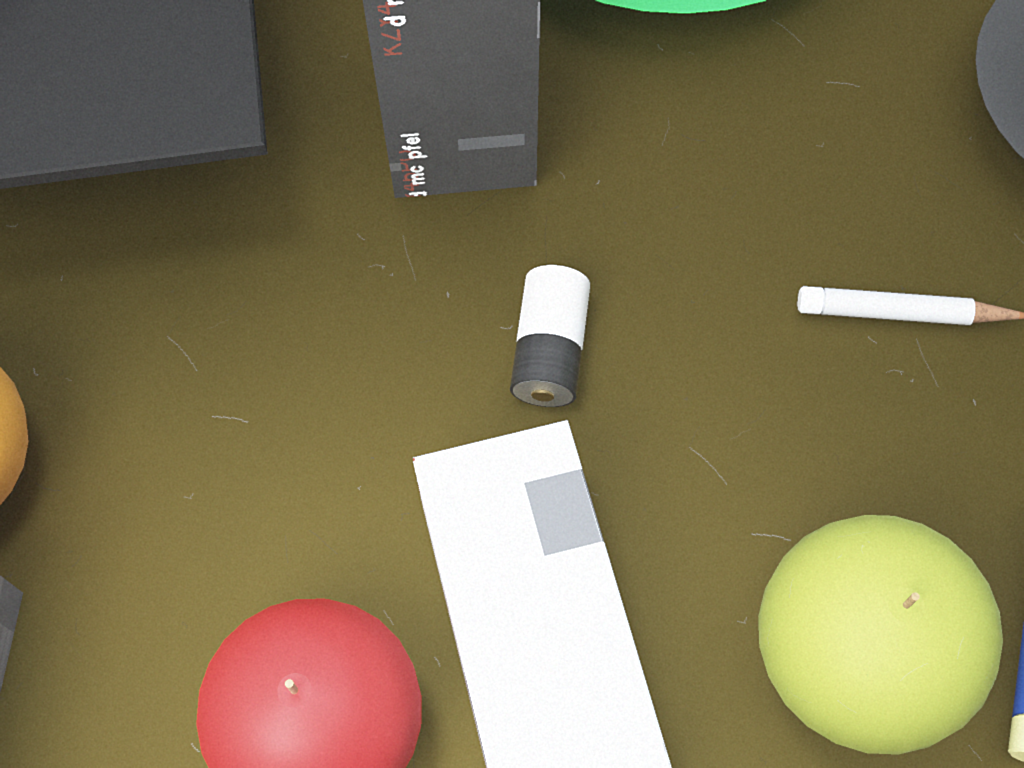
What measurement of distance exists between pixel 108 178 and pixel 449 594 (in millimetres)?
255

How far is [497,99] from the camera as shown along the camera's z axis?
0.501 meters

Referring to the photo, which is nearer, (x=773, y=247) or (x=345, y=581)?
(x=345, y=581)

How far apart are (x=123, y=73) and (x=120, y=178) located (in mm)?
83

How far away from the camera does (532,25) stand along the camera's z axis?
46.4 centimetres

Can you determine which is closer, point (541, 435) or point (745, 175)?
point (541, 435)

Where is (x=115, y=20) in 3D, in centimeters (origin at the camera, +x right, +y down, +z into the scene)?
(-15.1, -13.9, 49.8)

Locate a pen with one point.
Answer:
(900,306)

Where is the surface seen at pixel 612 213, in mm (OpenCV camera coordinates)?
(43, -72, 554)

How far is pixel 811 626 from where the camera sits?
0.417m

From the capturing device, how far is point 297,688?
40.3cm

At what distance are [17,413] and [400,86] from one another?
184 millimetres

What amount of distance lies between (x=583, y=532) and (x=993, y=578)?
0.536ft

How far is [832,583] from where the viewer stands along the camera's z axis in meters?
0.418

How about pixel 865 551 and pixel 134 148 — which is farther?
pixel 134 148

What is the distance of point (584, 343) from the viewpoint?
0.529 meters

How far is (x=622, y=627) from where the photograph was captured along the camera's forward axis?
0.429 m

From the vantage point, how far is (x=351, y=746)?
1.326ft
